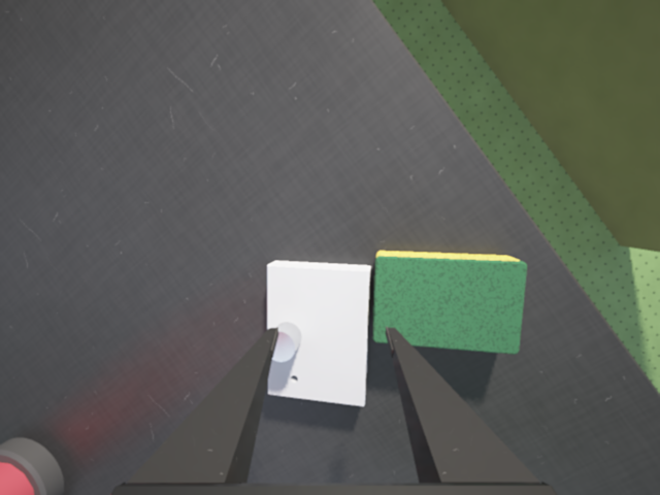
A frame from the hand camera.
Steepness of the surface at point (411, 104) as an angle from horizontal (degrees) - 0 degrees
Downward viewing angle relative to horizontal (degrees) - 78 degrees
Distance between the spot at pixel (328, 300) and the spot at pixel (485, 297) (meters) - 0.109m
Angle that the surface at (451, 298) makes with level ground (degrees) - 0 degrees
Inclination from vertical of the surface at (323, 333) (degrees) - 90 degrees
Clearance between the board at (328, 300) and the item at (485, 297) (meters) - 0.004m
